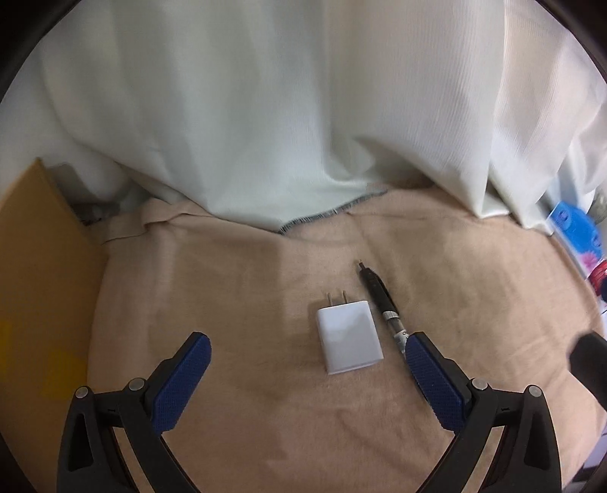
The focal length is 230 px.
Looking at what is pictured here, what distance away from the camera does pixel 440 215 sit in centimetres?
24.0

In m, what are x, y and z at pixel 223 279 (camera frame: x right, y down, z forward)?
(-0.074, 0.016, 0.204)

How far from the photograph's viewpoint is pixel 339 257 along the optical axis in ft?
0.710

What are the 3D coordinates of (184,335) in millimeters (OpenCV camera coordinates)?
(-105, 64, 178)

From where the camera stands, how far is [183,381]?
75 mm

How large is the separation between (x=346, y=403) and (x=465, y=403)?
117 millimetres

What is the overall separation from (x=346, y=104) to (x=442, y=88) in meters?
0.090

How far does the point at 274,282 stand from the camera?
202 mm

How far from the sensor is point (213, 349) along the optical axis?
17.2cm

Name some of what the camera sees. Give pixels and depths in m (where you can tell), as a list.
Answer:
- tan cloth [266, 417]: 0.145 m
- cardboard box [38, 284]
- black pen [379, 300]: 0.183 m
- white plug charger [349, 341]: 0.151 m

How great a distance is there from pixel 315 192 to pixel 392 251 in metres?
0.104

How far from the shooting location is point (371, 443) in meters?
0.132

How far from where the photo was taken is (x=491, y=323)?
17.5cm

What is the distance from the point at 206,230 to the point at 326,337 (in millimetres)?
162

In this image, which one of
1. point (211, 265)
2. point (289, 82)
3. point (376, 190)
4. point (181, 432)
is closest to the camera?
point (181, 432)

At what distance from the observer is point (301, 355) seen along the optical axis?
0.560 ft

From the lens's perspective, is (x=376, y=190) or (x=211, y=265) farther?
(x=376, y=190)

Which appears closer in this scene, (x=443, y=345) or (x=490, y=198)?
(x=443, y=345)
